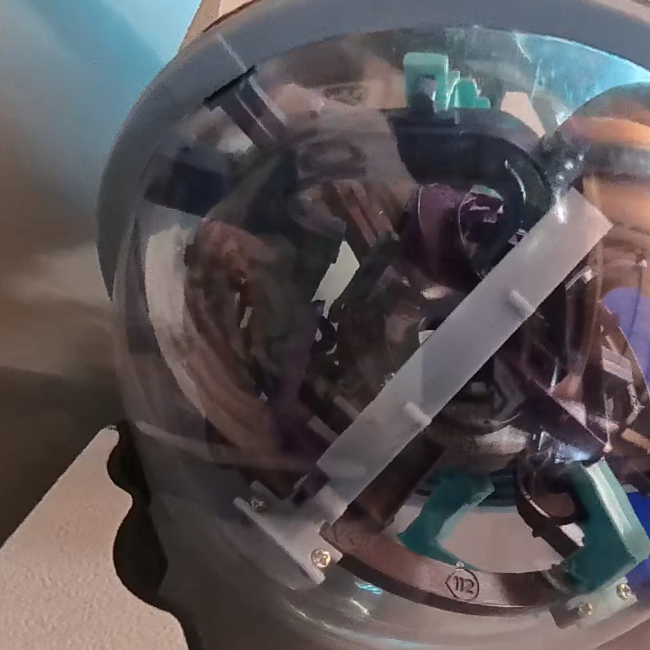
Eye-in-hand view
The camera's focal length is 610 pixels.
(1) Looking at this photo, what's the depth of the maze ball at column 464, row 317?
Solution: roughly 8.9 centimeters
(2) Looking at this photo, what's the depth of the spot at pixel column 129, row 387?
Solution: roughly 11.9 centimeters
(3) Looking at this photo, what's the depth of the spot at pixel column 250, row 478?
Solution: roughly 10.6 centimeters
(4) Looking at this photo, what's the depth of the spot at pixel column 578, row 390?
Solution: roughly 9.1 centimeters
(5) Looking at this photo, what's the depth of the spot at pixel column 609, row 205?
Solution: roughly 9.2 centimeters
